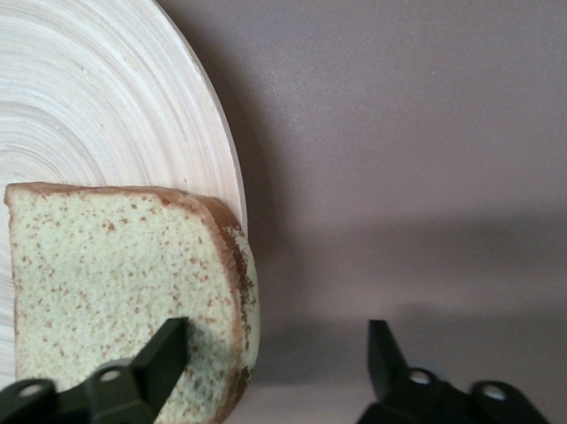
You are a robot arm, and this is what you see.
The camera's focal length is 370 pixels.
In which lateral direction, left or right, does the speckled bread near (113,274) sit relative to the gripper? left
What is the remaining forward travel for the fingers to reach the pale wooden plate near (95,86) in centimeters? A rough figure will do. Don't use digits. three centimetres
State the up/down offset of the pale wooden plate near (95,86) from the gripper's pointing line in the end effector's frame. Give it in centimeters. A rough figure will do. Don't use digits. up eleven centimetres
What is the lateral distance, with direction, from the gripper tips to the pale wooden plate near (95,86) in centimeters? A rough figure will do. Don't use digits. left nine centimetres
